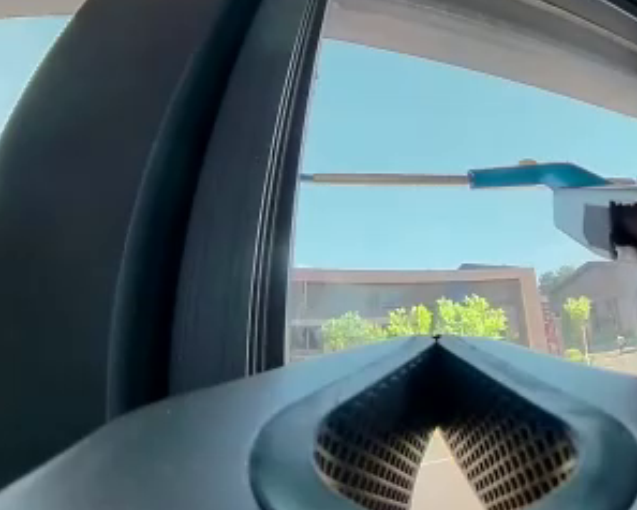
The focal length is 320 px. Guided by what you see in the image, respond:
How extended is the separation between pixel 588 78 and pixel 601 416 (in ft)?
2.394

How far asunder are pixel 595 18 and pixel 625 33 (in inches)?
3.52

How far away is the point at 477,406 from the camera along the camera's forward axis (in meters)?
0.090

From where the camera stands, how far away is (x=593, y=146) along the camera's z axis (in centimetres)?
43.0

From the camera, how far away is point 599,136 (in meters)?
0.431

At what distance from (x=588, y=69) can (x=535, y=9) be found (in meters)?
0.199

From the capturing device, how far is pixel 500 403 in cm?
7.8

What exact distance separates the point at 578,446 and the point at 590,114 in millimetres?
678

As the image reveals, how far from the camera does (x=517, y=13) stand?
402 mm

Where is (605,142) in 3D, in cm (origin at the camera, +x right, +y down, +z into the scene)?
(54.4, -20.1, 43.1)

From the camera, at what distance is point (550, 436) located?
6.1cm

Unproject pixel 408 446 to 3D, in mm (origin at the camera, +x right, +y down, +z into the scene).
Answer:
(27, 70, 109)

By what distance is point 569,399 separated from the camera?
0.062 meters

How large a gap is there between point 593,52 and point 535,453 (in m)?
0.785

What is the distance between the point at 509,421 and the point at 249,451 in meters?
0.064

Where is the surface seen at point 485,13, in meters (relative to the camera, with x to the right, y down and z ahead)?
(0.276, -0.436, 0.422)

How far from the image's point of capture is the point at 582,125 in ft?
1.422

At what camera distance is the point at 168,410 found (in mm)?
82
